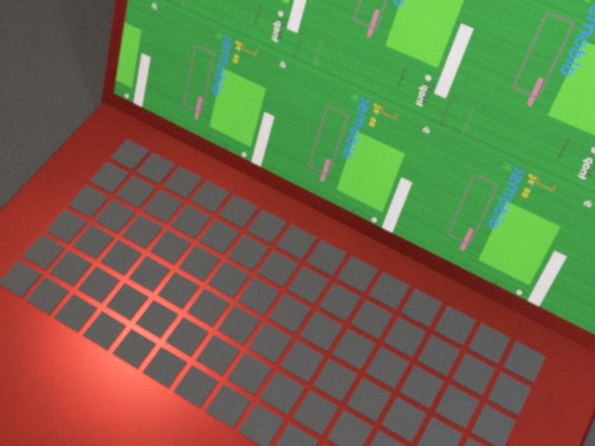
(1) What's the range from the camera to the laptop seen at [313, 232]?
a) 648 mm
b) 425 mm
Solution: b
(2) Can you tell how far pixel [355, 206] is from the camera?
a) 1115 mm
b) 1820 mm
c) 419 mm
d) 684 mm
Solution: c
(3) how far away is pixel [79, 26] from the camera in this shot
a) 1008 mm
b) 523 mm
c) 271 mm
Solution: b
(4) I want to know how far the laptop seen at [313, 232] is from pixel [421, 99].
a) 56 mm
b) 96 mm
c) 33 mm
Solution: b
(5) how far apart pixel [275, 315] and pixel [443, 177]
a) 111 mm
b) 794 mm
c) 214 mm
d) 412 mm
Solution: a
